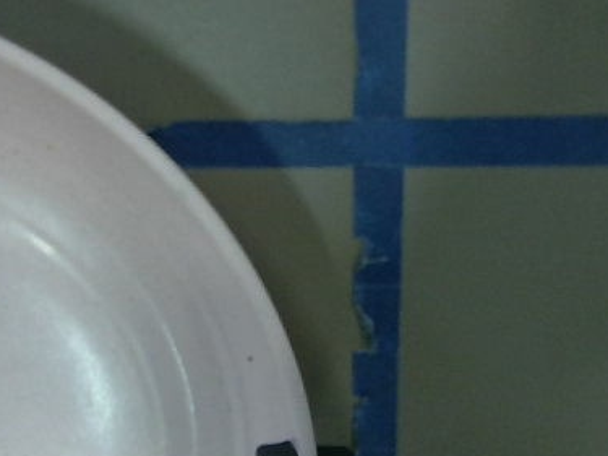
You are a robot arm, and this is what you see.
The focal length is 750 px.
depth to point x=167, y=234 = 159 millimetres
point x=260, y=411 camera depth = 169 millimetres
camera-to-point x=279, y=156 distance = 157 millimetres
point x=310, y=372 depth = 172 millimetres
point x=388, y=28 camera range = 146 millimetres
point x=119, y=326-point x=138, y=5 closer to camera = point x=138, y=5
